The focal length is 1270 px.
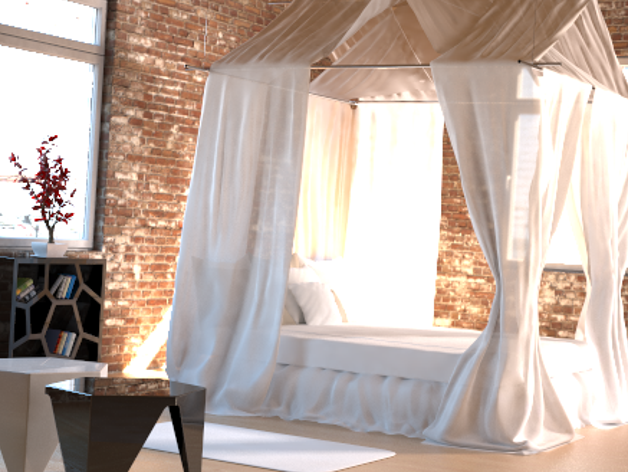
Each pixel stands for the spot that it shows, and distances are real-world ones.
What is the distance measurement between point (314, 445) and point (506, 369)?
112 centimetres

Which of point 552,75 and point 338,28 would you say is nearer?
point 552,75

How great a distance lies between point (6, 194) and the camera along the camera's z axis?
28.1 ft

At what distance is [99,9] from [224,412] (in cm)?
327

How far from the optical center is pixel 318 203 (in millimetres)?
9145

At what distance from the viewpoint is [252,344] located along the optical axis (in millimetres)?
7663

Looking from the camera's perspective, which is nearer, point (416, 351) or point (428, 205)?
point (416, 351)

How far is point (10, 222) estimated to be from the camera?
339 inches

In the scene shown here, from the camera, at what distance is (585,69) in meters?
8.23

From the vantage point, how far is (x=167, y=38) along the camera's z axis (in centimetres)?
970

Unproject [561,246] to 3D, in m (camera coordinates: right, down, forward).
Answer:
(2.08, 0.09, 10.54)

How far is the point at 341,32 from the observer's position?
26.3 feet

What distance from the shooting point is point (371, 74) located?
9012mm

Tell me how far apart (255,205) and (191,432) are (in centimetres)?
300

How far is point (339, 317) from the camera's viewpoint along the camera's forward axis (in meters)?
8.54

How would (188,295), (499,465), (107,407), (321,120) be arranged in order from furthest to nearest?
(321,120) → (188,295) → (499,465) → (107,407)

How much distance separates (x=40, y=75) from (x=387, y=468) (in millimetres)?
4076

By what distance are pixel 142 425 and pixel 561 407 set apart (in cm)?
309

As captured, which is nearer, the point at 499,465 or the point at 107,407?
the point at 107,407

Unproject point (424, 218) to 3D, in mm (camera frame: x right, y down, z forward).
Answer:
(812, -131, 9221)

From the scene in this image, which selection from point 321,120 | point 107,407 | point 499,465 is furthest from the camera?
point 321,120

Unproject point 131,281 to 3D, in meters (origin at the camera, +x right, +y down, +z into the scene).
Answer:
(-1.33, 0.33, 9.51)

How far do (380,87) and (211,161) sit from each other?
1.77m
